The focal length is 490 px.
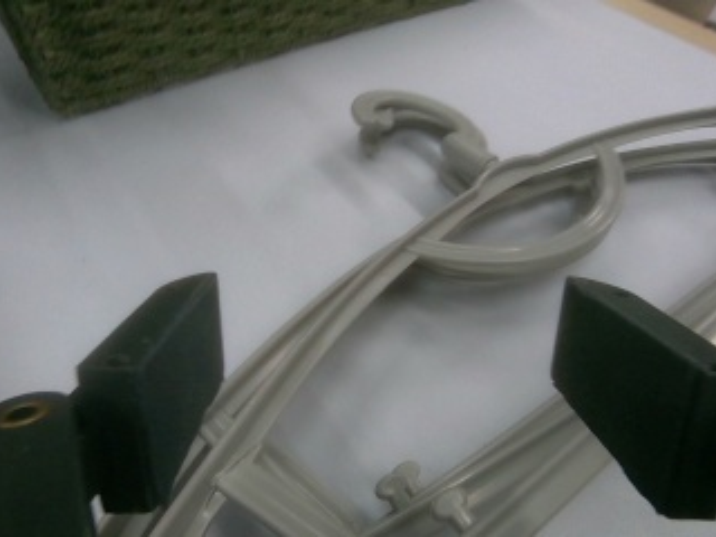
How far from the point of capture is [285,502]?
138mm

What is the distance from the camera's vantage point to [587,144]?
24.1 cm

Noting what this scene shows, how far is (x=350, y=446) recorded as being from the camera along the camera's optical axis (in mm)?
173

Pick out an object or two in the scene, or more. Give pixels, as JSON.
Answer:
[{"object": "hanger", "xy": [495, 224]}]

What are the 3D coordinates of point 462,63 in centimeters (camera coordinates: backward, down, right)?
(-34.3, -14.4, 7.3)

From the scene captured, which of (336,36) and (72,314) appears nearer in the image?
(72,314)

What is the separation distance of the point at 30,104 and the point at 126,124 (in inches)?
2.46

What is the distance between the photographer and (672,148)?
278 millimetres

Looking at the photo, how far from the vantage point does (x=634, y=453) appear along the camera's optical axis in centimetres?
7.9

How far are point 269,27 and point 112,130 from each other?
0.120 metres

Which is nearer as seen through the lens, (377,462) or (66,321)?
(377,462)

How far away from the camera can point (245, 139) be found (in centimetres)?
27.4

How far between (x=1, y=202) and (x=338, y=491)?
8.34 inches

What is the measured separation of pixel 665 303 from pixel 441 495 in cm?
14.2

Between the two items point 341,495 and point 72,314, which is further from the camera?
point 72,314

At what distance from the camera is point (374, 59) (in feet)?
1.109

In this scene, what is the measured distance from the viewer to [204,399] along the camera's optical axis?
0.285 feet

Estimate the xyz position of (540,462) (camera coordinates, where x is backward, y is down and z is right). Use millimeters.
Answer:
(-167, 66, 62)
